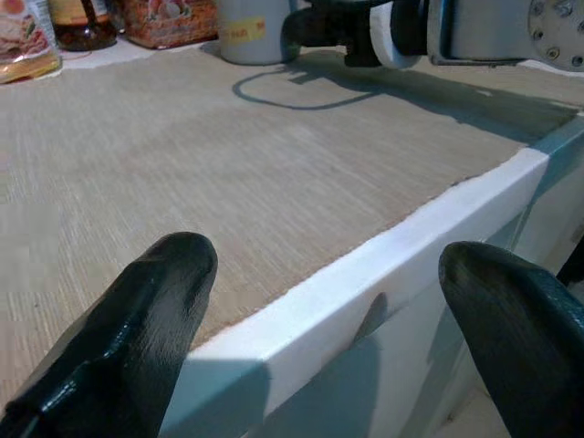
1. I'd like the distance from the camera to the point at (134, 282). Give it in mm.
~71 mm
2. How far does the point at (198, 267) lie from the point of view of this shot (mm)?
~91 mm
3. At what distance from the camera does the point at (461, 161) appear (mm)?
~199 mm
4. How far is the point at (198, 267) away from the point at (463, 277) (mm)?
~65 mm
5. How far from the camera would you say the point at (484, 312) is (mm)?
~82 mm
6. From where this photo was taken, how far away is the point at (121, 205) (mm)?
~174 mm
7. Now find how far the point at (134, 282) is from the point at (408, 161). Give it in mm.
~164 mm
